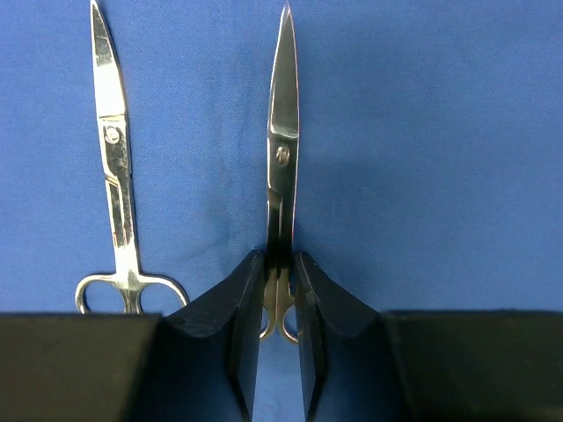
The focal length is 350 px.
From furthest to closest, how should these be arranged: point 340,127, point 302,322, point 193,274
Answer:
1. point 193,274
2. point 340,127
3. point 302,322

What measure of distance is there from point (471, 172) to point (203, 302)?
0.112 meters

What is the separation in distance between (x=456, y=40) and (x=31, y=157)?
0.556 ft

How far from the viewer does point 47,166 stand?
140mm

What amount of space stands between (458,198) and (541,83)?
1.93 inches

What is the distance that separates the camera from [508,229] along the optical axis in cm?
14.1

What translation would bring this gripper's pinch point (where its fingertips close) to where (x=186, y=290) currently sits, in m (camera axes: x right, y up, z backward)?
(-0.039, -0.017, -0.005)

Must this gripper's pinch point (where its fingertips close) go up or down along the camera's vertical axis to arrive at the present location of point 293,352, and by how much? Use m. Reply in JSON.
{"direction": "down", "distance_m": 0.048}

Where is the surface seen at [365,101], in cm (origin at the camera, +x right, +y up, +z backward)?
(3.2, 4.0, -12.8)

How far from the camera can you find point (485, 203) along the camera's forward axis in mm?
138

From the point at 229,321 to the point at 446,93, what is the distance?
11.1 centimetres

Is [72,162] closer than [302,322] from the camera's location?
No

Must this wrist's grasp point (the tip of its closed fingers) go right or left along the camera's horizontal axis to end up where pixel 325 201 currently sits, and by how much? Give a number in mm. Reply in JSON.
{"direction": "right", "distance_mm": 22}

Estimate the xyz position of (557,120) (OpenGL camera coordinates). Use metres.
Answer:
(0.103, 0.033, -0.128)

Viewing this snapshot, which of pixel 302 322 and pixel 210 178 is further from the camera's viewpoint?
pixel 210 178

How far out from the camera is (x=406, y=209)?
140 mm

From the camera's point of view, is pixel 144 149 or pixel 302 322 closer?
pixel 302 322

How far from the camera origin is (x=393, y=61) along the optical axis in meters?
0.124

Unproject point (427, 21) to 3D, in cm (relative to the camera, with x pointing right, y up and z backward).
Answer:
(5.2, 6.6, -12.0)

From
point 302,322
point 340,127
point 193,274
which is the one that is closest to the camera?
point 302,322

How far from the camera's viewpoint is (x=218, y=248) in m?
0.148

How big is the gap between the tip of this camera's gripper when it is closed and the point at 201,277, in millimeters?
33

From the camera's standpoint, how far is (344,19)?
0.121m

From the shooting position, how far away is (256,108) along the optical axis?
130mm

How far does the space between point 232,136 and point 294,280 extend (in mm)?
64

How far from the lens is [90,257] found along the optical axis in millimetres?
151

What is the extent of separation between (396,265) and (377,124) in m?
0.060
